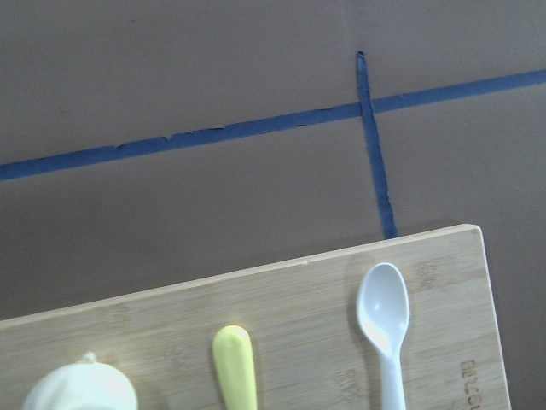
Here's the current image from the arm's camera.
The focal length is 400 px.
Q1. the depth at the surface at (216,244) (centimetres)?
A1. 26.1 centimetres

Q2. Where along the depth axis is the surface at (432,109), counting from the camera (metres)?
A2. 0.281 metres

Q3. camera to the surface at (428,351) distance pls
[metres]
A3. 0.261 metres

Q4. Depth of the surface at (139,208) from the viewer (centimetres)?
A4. 25.7 centimetres

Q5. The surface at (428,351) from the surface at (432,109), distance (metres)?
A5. 0.165 metres

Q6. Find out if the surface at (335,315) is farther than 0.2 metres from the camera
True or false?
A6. true

